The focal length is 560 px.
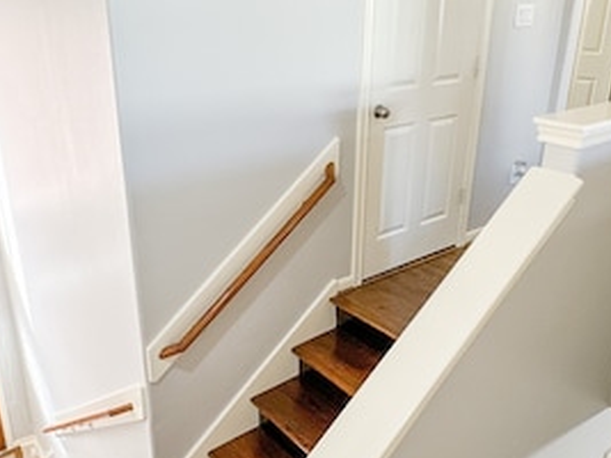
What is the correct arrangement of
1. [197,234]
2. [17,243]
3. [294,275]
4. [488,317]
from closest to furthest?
[488,317]
[197,234]
[294,275]
[17,243]

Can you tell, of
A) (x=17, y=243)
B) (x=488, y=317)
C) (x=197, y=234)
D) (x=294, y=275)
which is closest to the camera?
(x=488, y=317)

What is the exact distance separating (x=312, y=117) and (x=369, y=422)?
4.34 feet

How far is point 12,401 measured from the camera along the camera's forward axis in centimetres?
474

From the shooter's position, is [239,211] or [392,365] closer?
[392,365]

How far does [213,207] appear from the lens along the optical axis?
210 centimetres

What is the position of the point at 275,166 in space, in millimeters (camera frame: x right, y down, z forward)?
(-131, -255, 2225)

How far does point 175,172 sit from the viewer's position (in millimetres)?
1936

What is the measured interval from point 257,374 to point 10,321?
114 inches

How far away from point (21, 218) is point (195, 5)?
202cm

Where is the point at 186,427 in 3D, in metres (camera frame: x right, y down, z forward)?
(-0.50, 0.82, 2.30)

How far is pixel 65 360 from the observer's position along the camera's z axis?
3115 mm

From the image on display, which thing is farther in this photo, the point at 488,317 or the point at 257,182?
the point at 257,182

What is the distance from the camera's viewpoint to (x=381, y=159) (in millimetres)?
2644

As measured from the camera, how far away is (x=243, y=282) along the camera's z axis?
7.25ft

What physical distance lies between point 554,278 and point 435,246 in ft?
4.86

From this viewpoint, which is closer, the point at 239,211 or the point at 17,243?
the point at 239,211

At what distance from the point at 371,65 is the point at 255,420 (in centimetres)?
167

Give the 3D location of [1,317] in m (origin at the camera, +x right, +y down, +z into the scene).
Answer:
(-2.47, 0.70, 4.36)

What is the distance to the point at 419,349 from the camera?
1.41 m

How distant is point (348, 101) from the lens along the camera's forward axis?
7.91ft

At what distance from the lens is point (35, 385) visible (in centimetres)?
422

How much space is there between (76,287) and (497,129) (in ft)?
7.97
